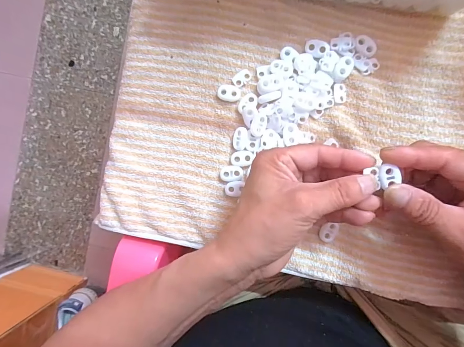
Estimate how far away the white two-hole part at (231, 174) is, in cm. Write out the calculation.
Edges: (219, 175), (244, 172)
Physical size: about 2.5 cm
Size in pixels = sqrt((244 - 219)^2 + (175 - 172)^2) = 25 px
Focal length: about 300 px
Distance = focal length * physical size / size in pixels = 300 * 2.5 / 25 = 30.0 cm
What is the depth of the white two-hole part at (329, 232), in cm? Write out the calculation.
Edges: (318, 232), (338, 232)
Physical size: about 1.9 cm
Size in pixels = 338 - 318 = 20 px
Distance = focal length * physical size / size in pixels = 300 * 1.9 / 20 = 28.5 cm
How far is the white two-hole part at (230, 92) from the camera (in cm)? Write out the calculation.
Edges: (216, 93), (241, 93)
Physical size: about 2.4 cm
Size in pixels = 241 - 216 = 25 px
Distance = focal length * physical size / size in pixels = 300 * 2.4 / 25 = 28.8 cm
